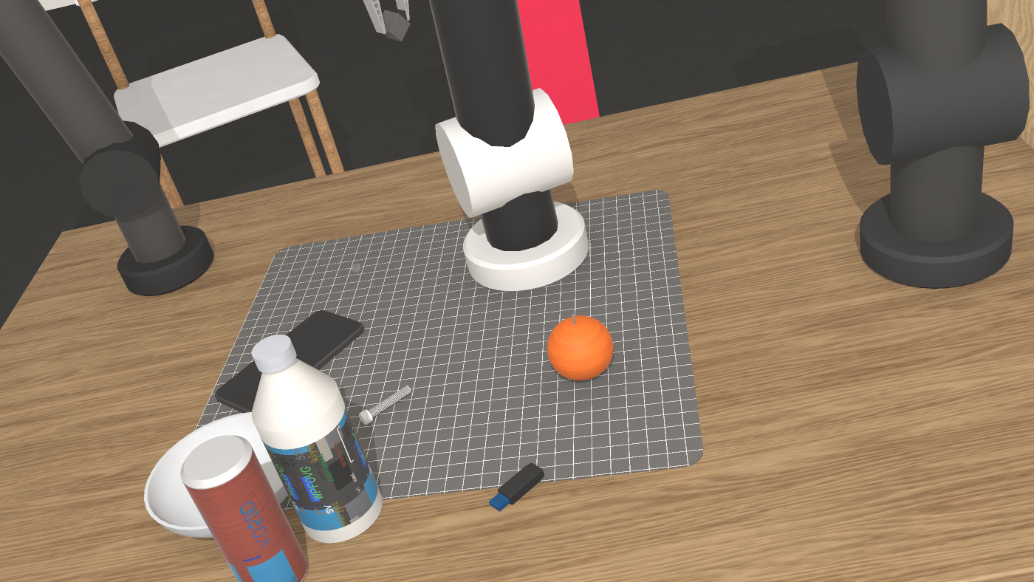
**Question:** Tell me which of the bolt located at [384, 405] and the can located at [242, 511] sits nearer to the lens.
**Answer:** can

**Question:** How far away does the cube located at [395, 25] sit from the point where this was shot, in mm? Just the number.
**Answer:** 1406

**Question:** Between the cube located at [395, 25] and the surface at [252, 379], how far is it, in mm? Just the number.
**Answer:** 609

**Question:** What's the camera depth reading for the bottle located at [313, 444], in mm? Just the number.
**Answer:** 764

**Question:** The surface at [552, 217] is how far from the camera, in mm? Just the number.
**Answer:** 1064

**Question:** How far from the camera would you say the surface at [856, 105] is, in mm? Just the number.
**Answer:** 1240

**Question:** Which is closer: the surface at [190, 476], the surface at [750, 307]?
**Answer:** surface at [190, 476]

